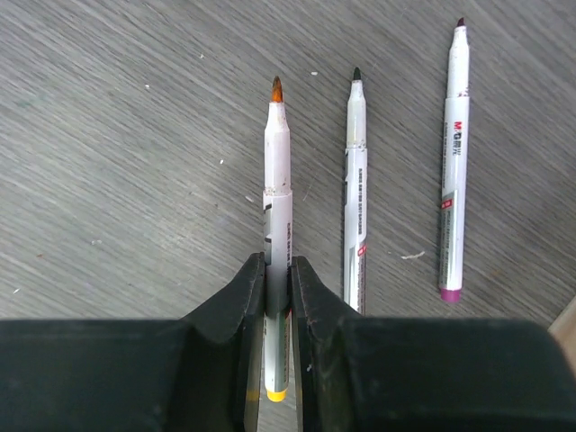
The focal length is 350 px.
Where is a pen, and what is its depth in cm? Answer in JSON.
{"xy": [456, 108], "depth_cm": 15.8}
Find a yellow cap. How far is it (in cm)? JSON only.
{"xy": [276, 396], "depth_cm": 15.4}
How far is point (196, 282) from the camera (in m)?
0.18
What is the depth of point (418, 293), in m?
0.19
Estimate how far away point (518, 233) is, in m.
0.18
